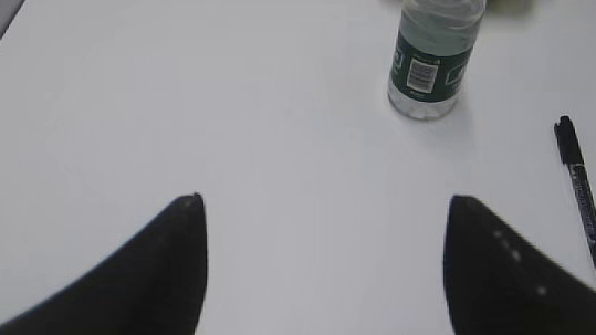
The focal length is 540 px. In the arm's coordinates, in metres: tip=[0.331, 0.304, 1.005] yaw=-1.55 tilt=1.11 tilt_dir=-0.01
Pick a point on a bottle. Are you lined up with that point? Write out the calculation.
Bottle: at (436, 27)
Going straight down, the gripper lands: below the picture
Error right in the picture: about 0.092 m
Error up in the picture: about 0.237 m
Picture right, in the arm's axes = (cos(yaw), sin(yaw)) = (cos(-1.55), sin(-1.55)) = (0.021, -1.000)
Picture up, in the arm's axes = (-sin(yaw), cos(yaw)) = (1.000, 0.021)
Move = error right * picture right + error up * picture up = 0.092 * (0.021, -1.000) + 0.237 * (1.000, 0.021) = (0.239, -0.087) m
Target = tip + move = (0.331, 0.304) + (0.239, -0.087) = (0.570, 0.217) m
Distance to move = sqrt(0.239^2 + (-0.087)^2) = 0.254 m
Lined up (within 0.02 m)? 0.254 >= 0.02, so no
